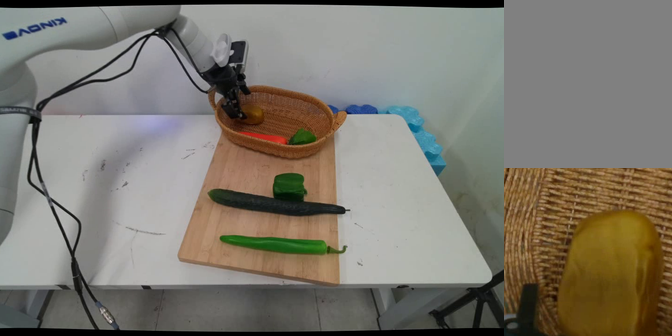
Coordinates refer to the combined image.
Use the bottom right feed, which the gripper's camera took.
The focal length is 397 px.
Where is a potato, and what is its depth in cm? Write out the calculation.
Position in the image: (612, 282)
Edges: (561, 279), (659, 288)
Apparent size = √((659 − 561)² + (288 − 279)²) = 98 px
Real size ≈ 5.5 cm
Distance = focal length × real size ÷ apparent size = 397 × 5.5 ÷ 98 = 22.3 cm
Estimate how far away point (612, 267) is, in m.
0.214
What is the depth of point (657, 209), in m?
0.259
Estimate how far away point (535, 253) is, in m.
0.281
